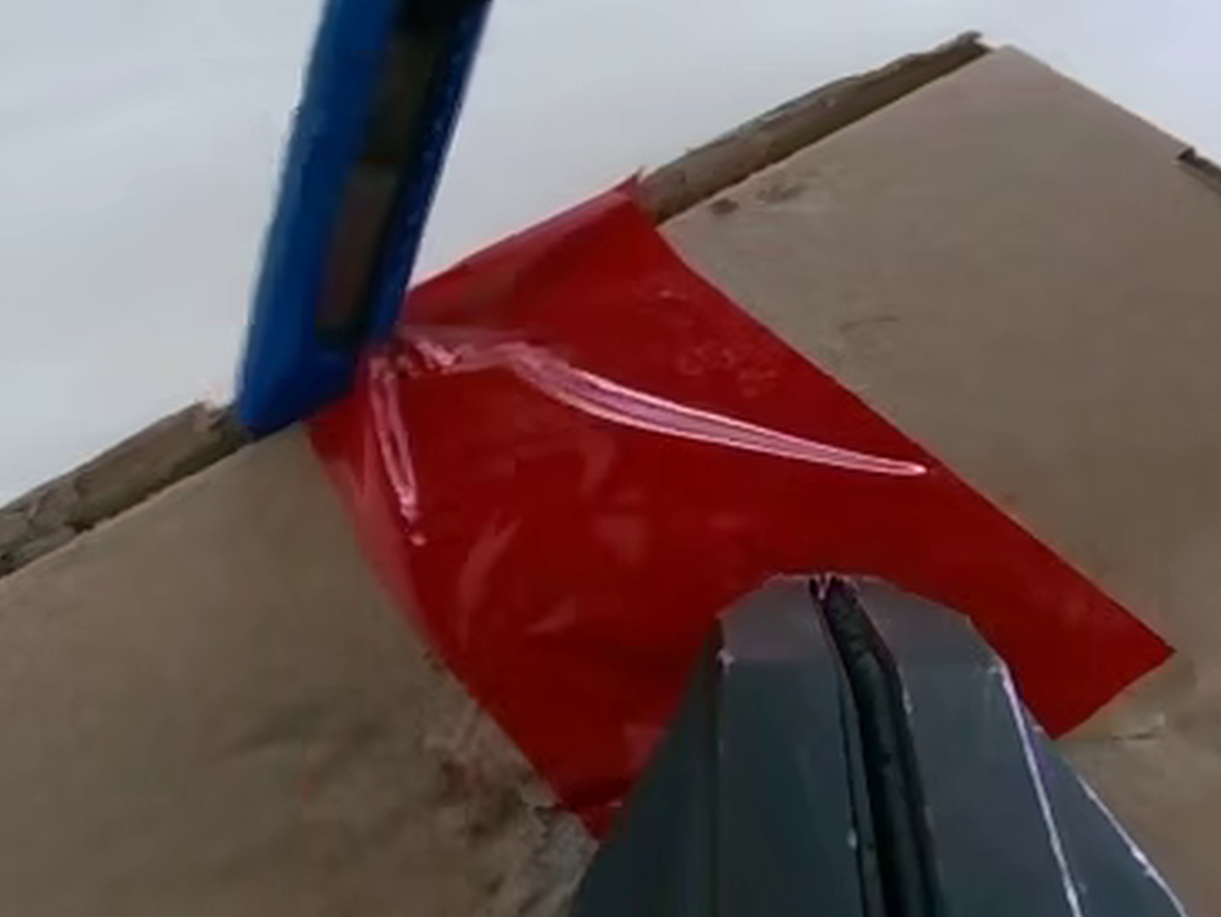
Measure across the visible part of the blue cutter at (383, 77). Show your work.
Real size ≈ 1.3 cm
Opposite edges: (313, 56), (460, 100)
Size in pixels = sqrt((460 - 313)^2 + (100 - 56)^2) = 153 px
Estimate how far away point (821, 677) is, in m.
0.073
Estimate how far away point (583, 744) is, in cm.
10.0
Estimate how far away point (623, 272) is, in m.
0.140
